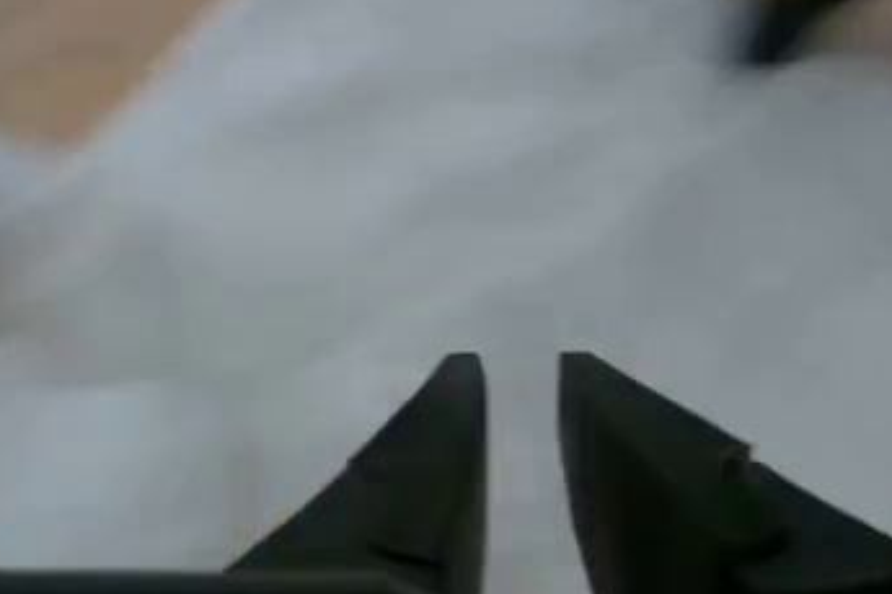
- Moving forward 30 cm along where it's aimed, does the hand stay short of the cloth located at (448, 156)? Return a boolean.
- false
